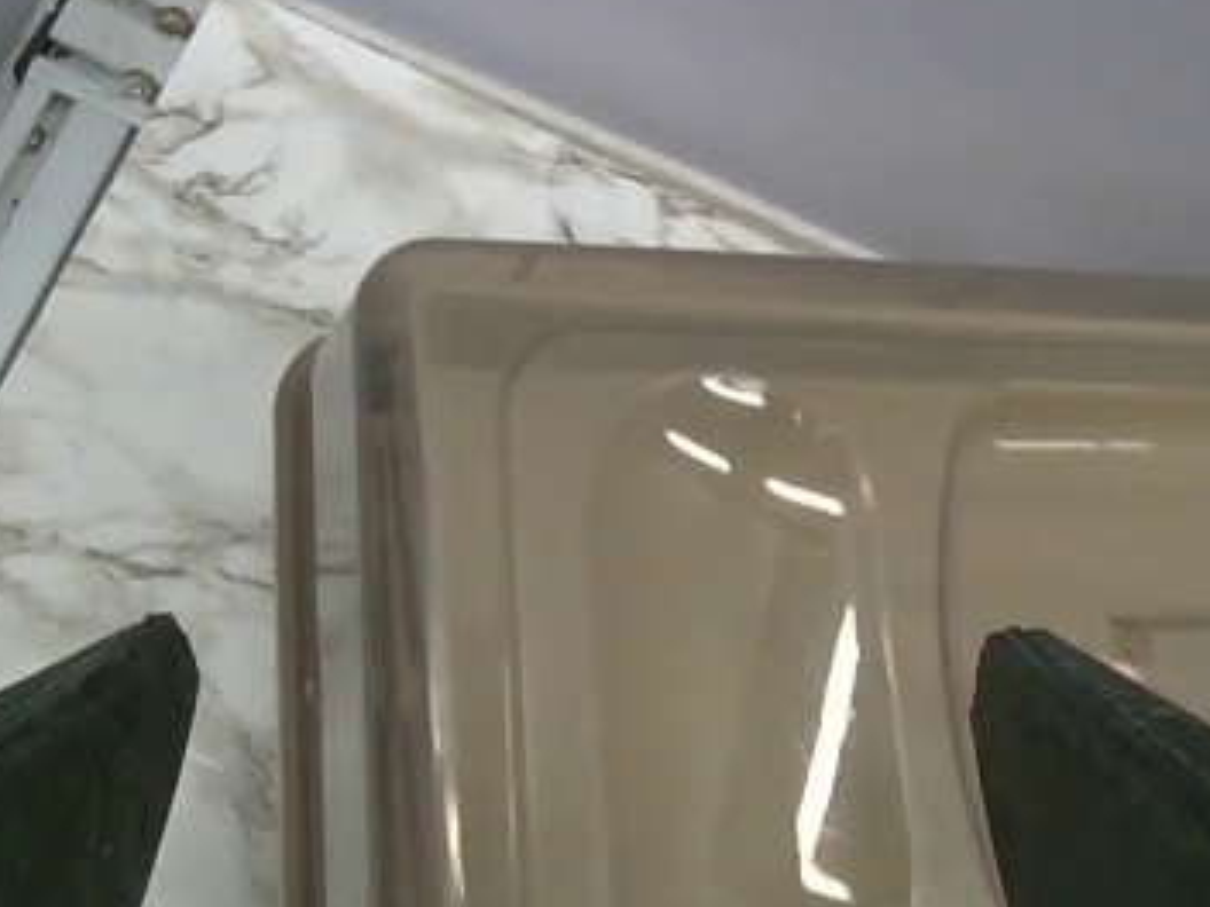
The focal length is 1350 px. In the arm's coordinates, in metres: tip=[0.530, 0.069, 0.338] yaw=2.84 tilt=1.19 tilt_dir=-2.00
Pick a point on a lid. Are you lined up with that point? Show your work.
Lid: pixel (740, 681)
Going straight down, the gripper lands at: (439, 752)
Error right in the image ≈ 0.058 m
Error up in the image ≈ 0.016 m
Image right, in the arm's axes = (cos(yaw), sin(yaw)) = (cos(2.84), sin(2.84)) = (-0.955, 0.297)
Image up, in the arm's axes = (-sin(yaw), cos(yaw)) = (-0.297, -0.955)
Move = error right · image right + error up · image up = 0.058 · (-0.955, 0.297) + 0.016 · (-0.297, -0.955) = (-0.060, 0.002) m
Target = tip + move = (0.530, 0.069) + (-0.060, 0.002) = (0.470, 0.071) m
Length of the move = √((-0.060)² + 0.002²) = 0.060 m
Lined up (within 0.02 m)? 0.060 ≥ 0.02, so no
